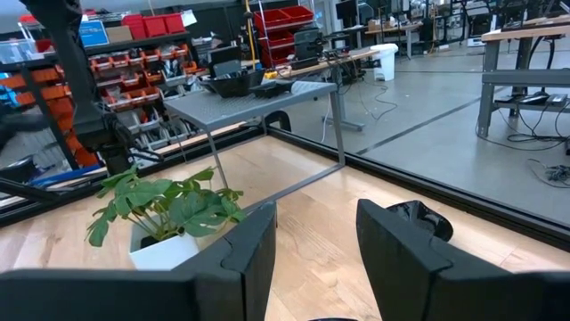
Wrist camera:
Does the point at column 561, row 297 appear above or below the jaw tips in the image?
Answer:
In the image, the point at column 561, row 297 is below the jaw tips.
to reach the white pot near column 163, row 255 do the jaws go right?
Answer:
no
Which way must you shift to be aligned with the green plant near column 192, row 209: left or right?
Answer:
Confirmed: left.
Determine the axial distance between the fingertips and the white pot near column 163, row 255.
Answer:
Around 0.171 m forward.
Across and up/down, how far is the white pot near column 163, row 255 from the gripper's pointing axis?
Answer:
Shift 0.150 m left and 0.158 m down.
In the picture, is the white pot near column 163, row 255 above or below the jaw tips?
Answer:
In the picture, the white pot near column 163, row 255 is below the jaw tips.
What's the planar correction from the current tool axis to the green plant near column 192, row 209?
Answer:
Move 0.108 m left and 0.096 m down.
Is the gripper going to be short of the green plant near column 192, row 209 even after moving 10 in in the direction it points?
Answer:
no
